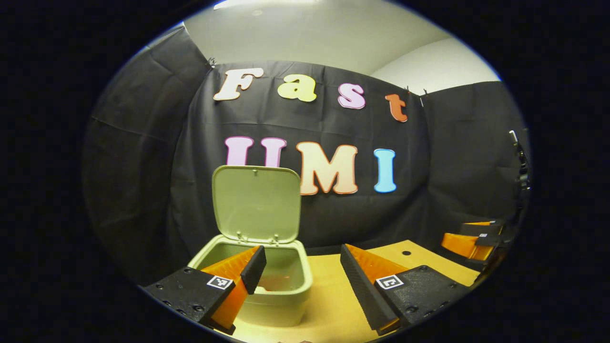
Pixel (322, 114) sits 770 millimetres from the camera.
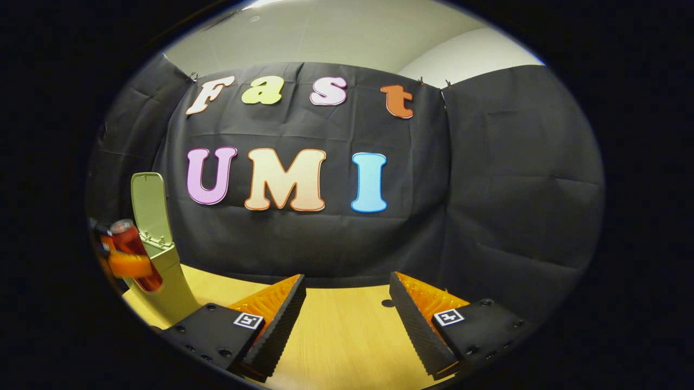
Pixel (207, 278) sits 527 millimetres from the camera.
